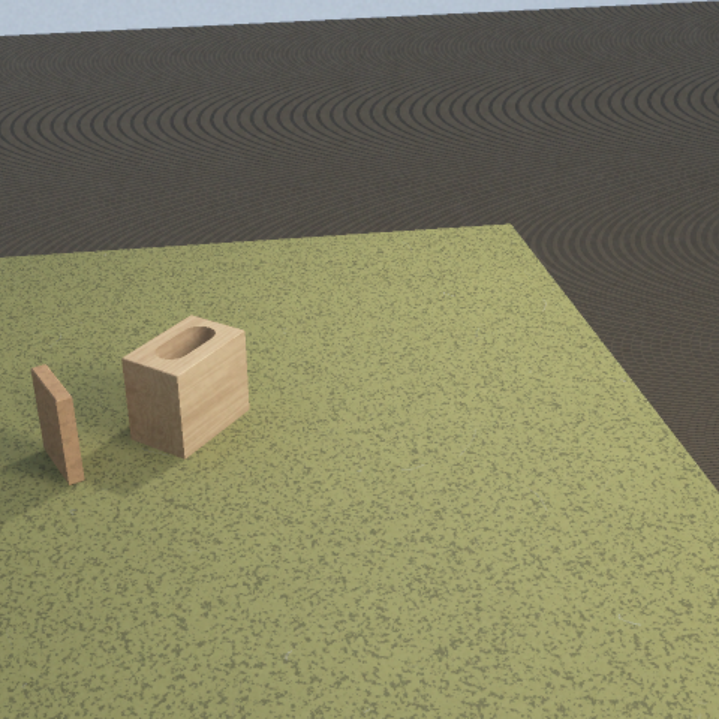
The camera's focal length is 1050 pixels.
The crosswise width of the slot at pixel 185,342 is 2 cm.
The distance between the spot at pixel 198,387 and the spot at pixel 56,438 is 9 cm.
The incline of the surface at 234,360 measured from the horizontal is 90 deg.
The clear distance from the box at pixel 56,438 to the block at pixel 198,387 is 4 cm.
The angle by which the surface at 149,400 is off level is 90 deg.
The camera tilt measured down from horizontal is 29 deg.
